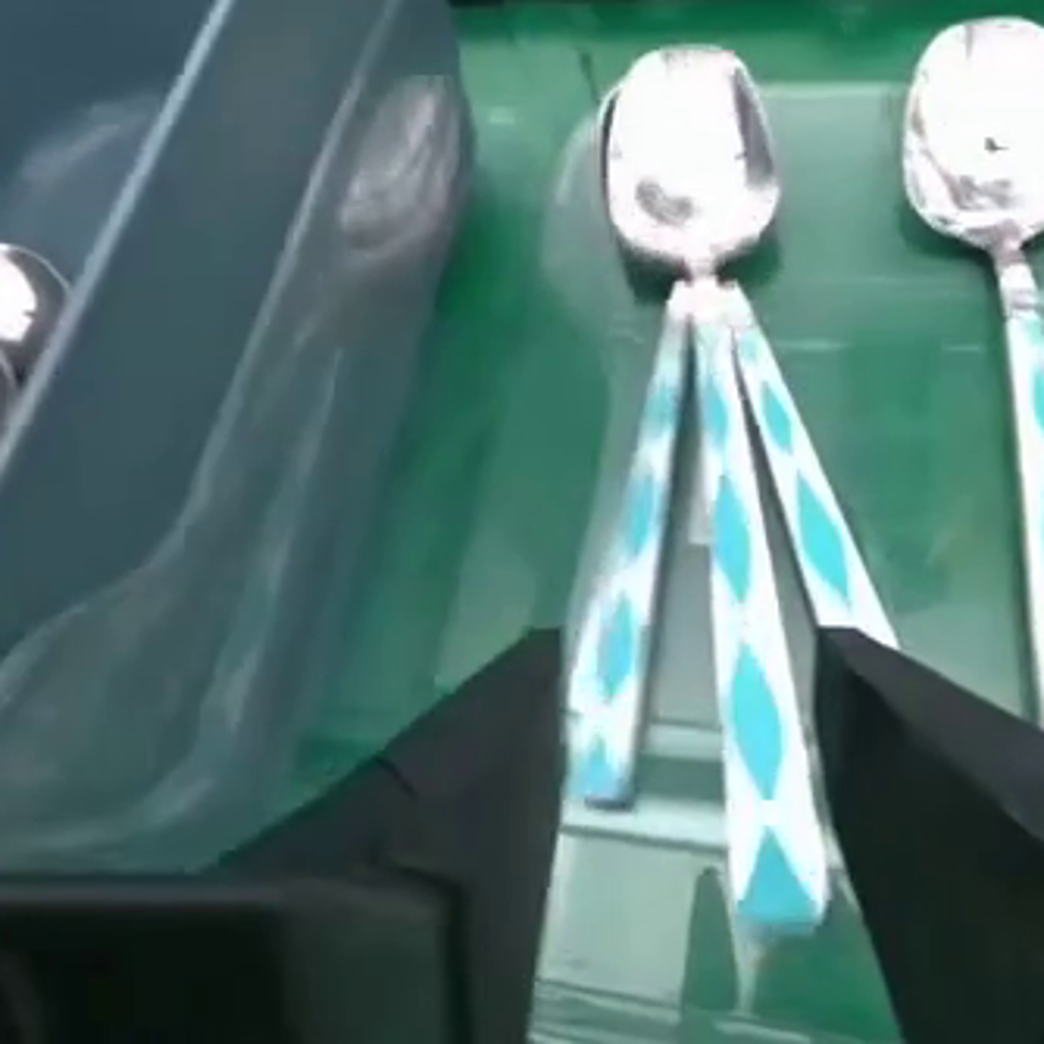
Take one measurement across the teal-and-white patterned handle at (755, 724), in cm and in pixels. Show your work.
Physical size ≈ 11.3 cm
Edges: (697, 374), (790, 933)
Size in pixels = sqrt((790 - 697)^2 + (933 - 374)^2) = 567 px
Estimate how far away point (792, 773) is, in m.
0.181
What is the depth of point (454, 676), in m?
0.212
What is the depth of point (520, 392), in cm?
24.3
